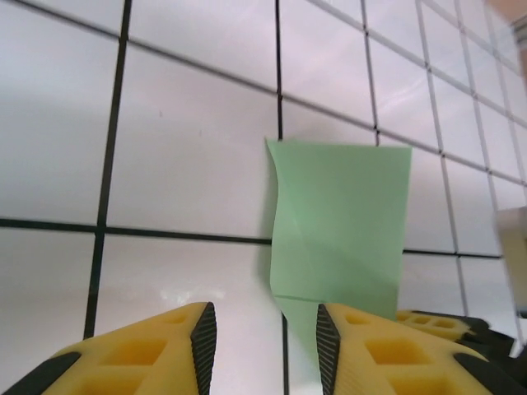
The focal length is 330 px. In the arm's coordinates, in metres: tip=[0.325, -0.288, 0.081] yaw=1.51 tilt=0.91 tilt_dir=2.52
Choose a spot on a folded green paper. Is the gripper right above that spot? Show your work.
Folded green paper: at (342, 222)
Where the gripper would land: (176, 307)
Error right in the image: about 0.102 m
Error up in the image: about 0.050 m
Image right, in the arm's axes = (cos(yaw), sin(yaw)) = (cos(1.51), sin(1.51)) = (0.061, 0.998)
Image up, in the arm's axes = (-sin(yaw), cos(yaw)) = (-0.998, 0.061)
Move = error right * image right + error up * image up = 0.102 * (0.061, 0.998) + 0.050 * (-0.998, 0.061) = (-0.044, 0.105) m
Goal = tip + move = (0.325, -0.288) + (-0.044, 0.105) = (0.281, -0.183) m
Distance to move = sqrt((-0.044)^2 + 0.105^2) = 0.114 m
Lined up (within 0.02 m)? 0.114 >= 0.02, so no
